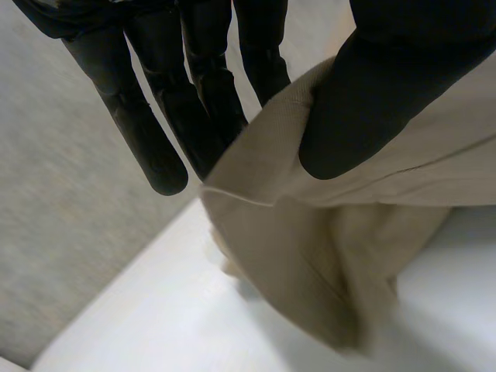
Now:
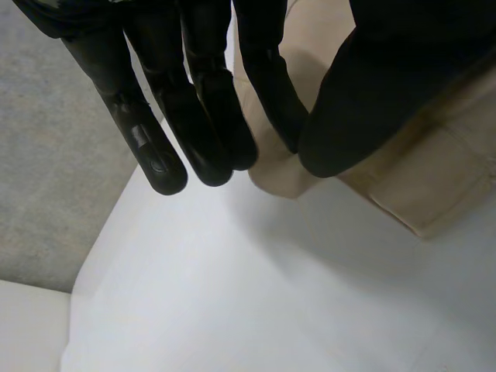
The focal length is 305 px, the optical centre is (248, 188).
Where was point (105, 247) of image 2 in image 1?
[82, 332]
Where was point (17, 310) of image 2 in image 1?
out of view
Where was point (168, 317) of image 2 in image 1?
out of view
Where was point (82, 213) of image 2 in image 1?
[74, 289]
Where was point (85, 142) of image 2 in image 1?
[101, 226]
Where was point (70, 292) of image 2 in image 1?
[28, 367]
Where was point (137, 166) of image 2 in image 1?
[140, 256]
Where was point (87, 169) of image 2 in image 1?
[94, 249]
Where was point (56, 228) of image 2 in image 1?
[44, 298]
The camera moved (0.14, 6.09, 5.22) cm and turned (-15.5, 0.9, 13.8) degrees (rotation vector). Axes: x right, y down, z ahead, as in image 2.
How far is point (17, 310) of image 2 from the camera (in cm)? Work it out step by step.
In image 1: out of view, so can't triangulate
Estimated depth ≈ 46.9 cm
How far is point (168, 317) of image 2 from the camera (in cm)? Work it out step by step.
In image 1: out of view, so can't triangulate
Estimated depth ≈ 25.6 cm
